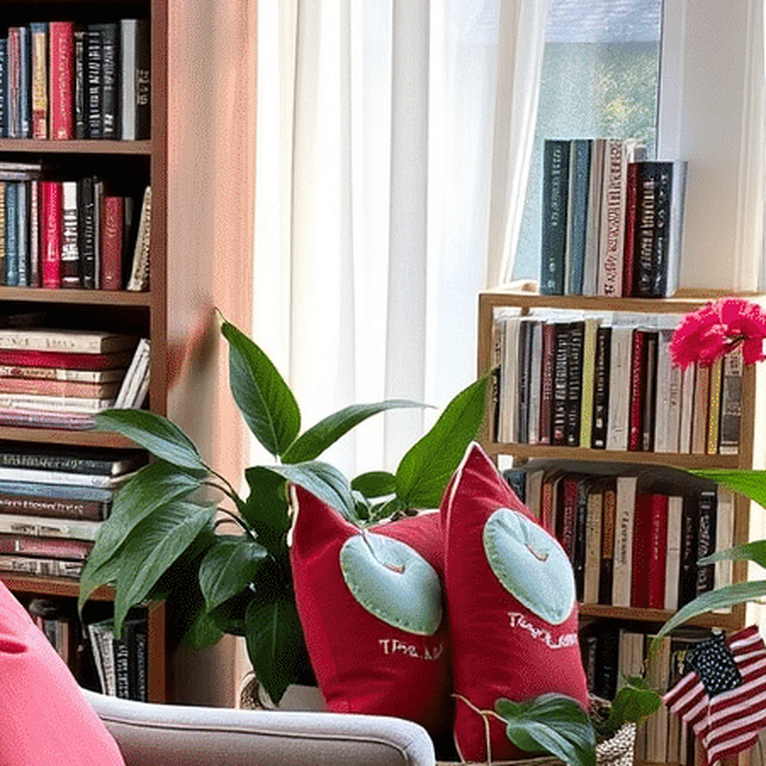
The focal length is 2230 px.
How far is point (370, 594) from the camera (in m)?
2.75
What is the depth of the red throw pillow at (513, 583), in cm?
276.2
